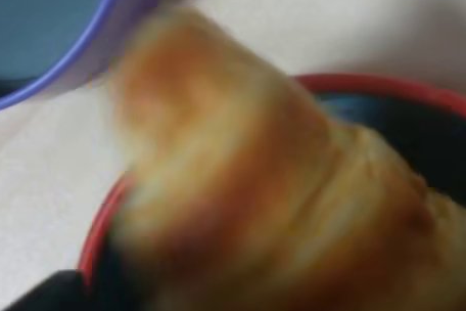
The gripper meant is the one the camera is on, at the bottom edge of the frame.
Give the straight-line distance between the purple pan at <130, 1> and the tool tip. 12.1 cm
